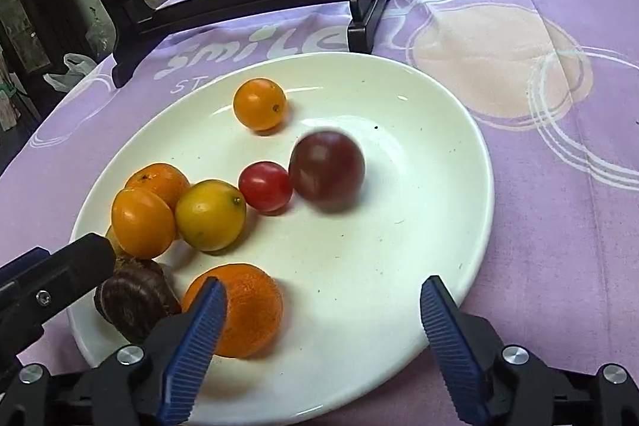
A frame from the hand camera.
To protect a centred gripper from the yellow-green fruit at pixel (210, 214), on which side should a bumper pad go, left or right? left
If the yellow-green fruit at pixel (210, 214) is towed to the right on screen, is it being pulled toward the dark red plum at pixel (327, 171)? yes
